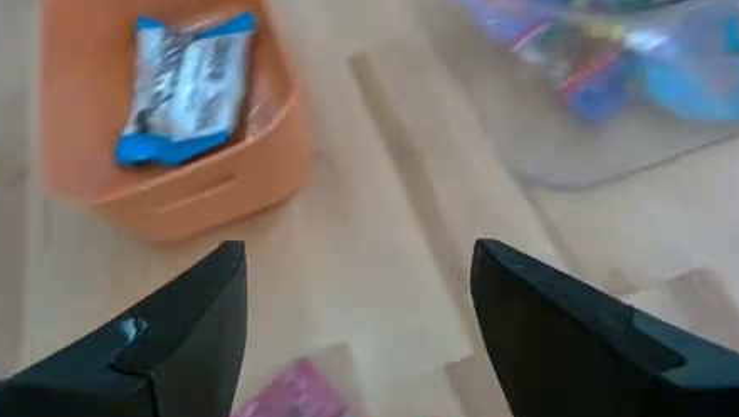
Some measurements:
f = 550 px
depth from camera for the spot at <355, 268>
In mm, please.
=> 222 mm
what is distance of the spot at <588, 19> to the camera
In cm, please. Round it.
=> 23 cm
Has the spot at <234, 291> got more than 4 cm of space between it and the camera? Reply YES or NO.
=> YES
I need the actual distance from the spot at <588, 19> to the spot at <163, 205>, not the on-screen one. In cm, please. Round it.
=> 19 cm
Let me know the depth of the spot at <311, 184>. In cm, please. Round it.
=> 24 cm
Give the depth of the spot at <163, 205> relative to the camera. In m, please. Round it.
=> 0.20 m
